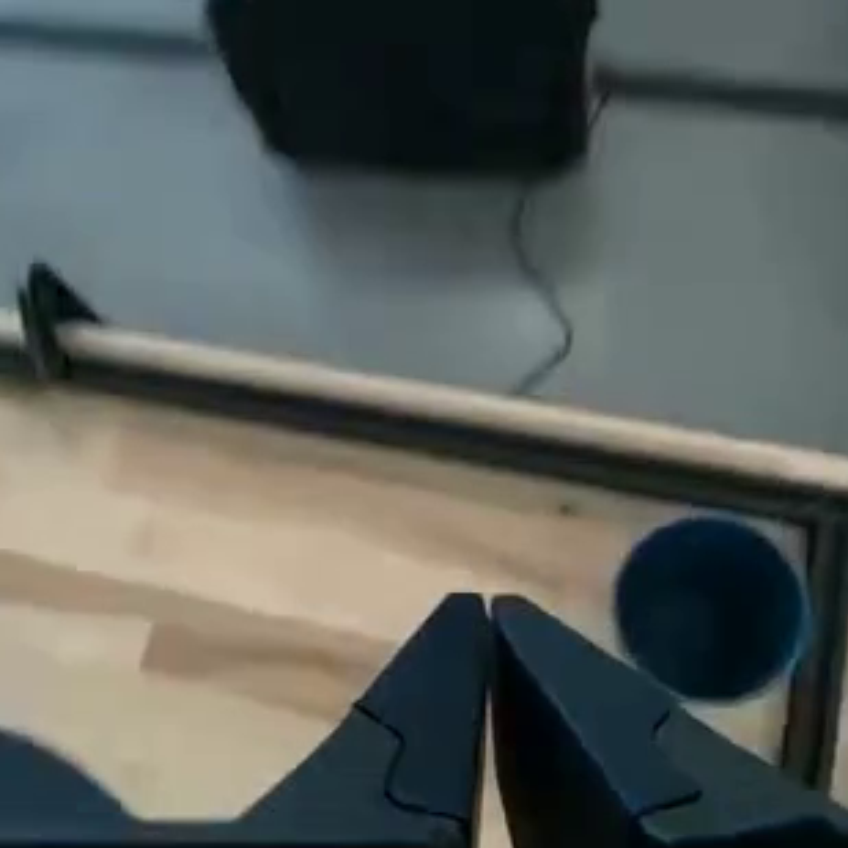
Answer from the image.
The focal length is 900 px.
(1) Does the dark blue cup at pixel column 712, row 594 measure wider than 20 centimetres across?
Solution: no
